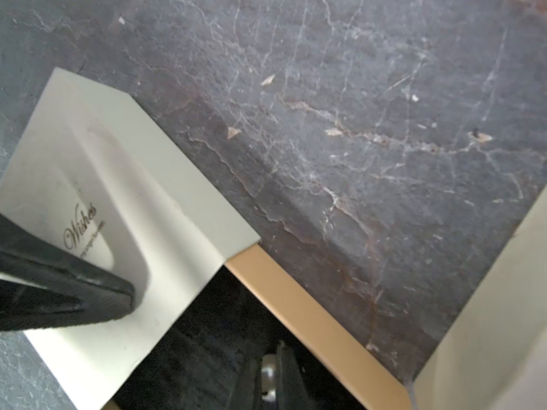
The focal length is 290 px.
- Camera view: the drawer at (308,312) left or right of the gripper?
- Right
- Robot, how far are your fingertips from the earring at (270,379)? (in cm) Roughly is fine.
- 1 cm
